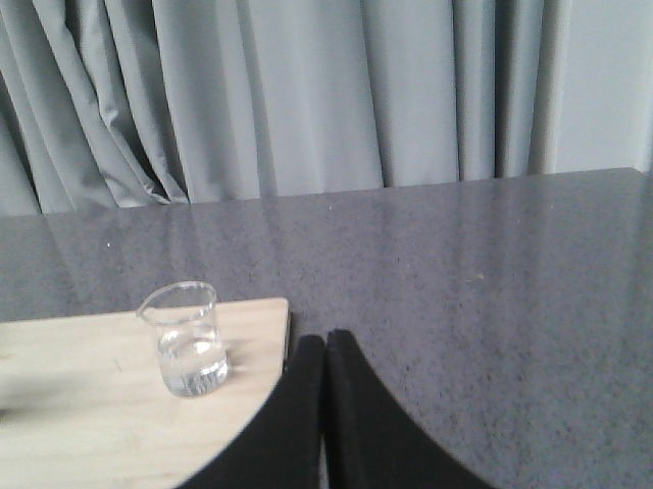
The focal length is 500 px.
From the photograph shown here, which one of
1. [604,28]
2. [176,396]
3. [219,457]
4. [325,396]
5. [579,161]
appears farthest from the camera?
[579,161]

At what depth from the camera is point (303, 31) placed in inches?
25.95

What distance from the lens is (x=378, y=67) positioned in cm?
69.3

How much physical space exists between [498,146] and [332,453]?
0.703 metres

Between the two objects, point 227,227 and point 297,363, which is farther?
point 227,227

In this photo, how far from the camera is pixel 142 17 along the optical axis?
656 millimetres

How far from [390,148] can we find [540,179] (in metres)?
0.215

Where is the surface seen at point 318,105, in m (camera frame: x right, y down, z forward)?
(-0.016, -0.179, 0.697)

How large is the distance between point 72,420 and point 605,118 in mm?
713

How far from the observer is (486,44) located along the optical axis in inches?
25.96

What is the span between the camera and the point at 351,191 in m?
0.740

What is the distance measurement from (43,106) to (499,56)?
0.628 metres

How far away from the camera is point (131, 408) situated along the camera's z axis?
33.2 centimetres

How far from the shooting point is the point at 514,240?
1.783 feet

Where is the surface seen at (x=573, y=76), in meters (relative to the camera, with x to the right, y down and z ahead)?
(0.326, -0.209, 0.672)

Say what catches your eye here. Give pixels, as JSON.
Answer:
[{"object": "beaker", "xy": [185, 337]}]

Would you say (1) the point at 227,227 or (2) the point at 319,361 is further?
(1) the point at 227,227

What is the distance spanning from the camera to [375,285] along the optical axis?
0.484 metres
